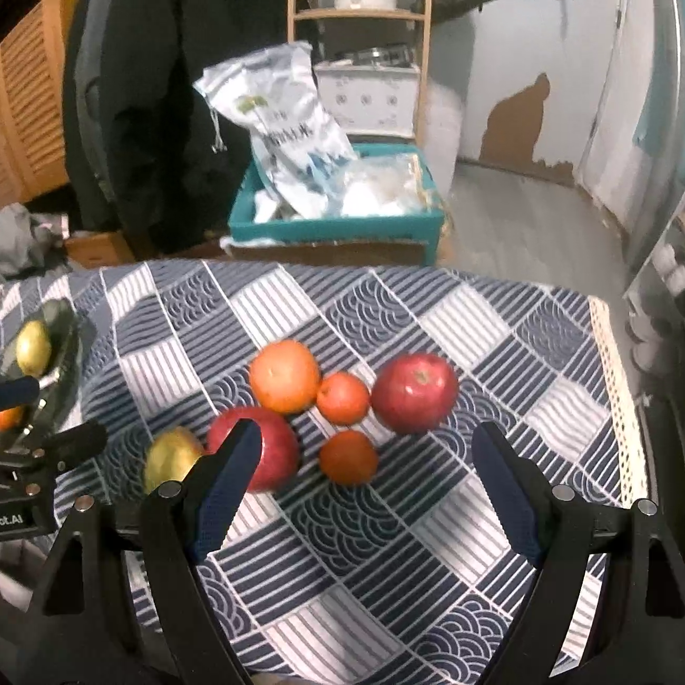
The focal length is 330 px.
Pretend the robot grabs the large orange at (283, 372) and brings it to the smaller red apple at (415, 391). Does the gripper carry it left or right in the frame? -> right
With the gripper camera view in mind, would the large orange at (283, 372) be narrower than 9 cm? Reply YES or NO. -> YES
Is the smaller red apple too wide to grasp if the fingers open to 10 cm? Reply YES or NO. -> NO
